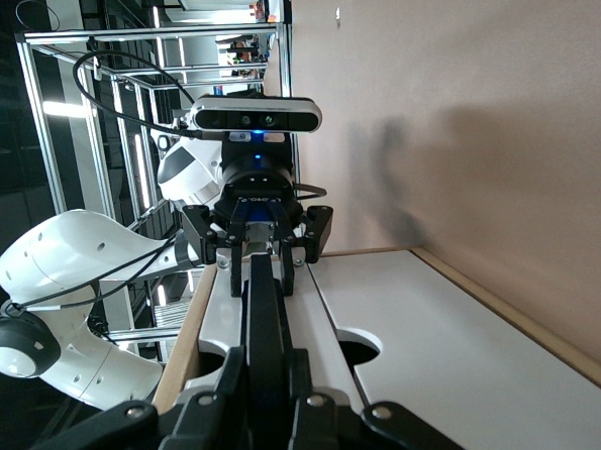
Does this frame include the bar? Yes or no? yes
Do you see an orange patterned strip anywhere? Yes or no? no
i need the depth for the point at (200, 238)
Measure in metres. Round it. approximately 0.29 m
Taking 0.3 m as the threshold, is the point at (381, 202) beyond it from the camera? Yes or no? yes
